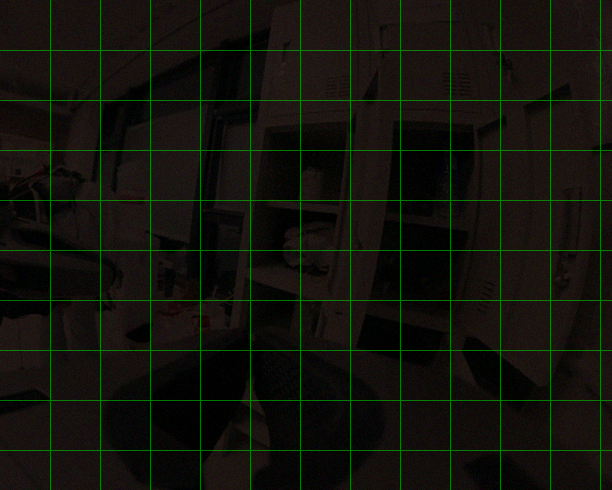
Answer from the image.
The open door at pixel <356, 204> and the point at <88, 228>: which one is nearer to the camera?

open door at pixel <356, 204>

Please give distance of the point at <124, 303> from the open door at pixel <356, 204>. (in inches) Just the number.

61

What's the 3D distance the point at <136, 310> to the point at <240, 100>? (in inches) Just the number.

68

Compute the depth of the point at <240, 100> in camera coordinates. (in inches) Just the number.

56

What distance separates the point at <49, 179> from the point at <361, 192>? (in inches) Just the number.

41

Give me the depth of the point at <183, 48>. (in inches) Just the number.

58

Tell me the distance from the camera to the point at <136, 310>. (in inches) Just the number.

50

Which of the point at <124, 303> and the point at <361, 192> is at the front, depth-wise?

point at <361, 192>

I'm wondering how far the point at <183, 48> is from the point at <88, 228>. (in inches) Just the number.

81

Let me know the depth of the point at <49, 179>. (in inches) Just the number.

19

